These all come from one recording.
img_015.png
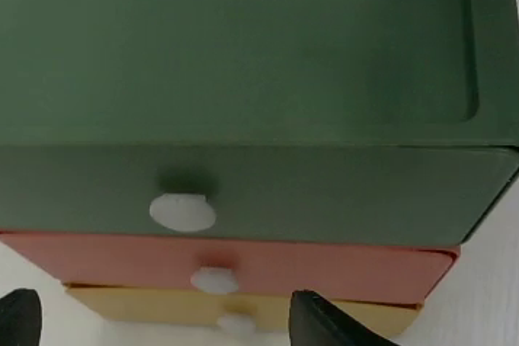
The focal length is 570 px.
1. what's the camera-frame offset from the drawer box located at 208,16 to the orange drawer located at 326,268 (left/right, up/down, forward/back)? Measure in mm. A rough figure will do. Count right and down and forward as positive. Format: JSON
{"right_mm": 49, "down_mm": 77, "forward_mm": 57}
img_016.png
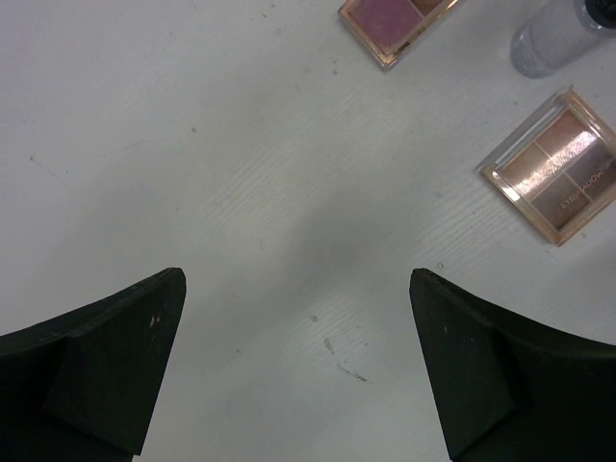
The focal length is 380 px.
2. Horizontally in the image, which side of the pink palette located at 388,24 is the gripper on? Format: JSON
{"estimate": "left"}
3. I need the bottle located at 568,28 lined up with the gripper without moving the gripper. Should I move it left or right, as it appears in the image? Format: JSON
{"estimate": "left"}
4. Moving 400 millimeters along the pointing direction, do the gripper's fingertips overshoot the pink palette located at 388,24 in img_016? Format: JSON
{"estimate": true}
